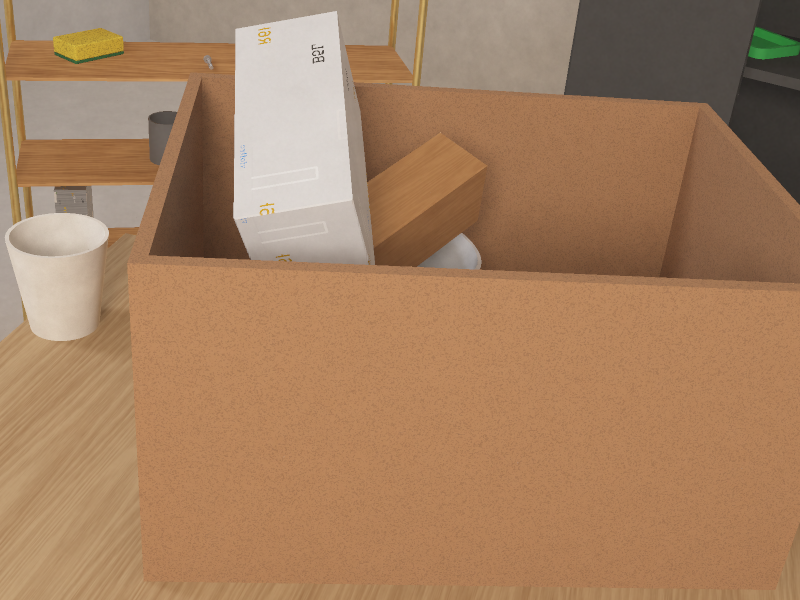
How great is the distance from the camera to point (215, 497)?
0.613 metres

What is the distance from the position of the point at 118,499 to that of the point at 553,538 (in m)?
0.287

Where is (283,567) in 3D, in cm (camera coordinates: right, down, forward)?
(-7.1, 16.3, 64.5)

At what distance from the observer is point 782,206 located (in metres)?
0.673

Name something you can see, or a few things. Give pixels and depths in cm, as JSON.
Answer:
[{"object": "box", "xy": [299, 145], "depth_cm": 61.0}]

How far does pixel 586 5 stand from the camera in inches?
66.88

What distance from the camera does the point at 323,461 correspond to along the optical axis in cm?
60.5

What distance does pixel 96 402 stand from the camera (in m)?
0.793

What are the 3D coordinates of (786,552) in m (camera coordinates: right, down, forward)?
(0.243, 0.159, 0.665)

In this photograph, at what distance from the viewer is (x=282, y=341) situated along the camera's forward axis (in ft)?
1.845

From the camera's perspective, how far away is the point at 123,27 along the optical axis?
13.662 feet

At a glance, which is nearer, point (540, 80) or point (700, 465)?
point (700, 465)

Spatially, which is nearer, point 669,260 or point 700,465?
point 700,465

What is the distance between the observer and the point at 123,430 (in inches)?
30.20

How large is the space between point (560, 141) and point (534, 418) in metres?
0.303

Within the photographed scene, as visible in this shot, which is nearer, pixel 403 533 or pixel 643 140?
pixel 403 533

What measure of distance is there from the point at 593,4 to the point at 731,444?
1215mm

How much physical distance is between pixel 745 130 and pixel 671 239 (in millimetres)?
1133
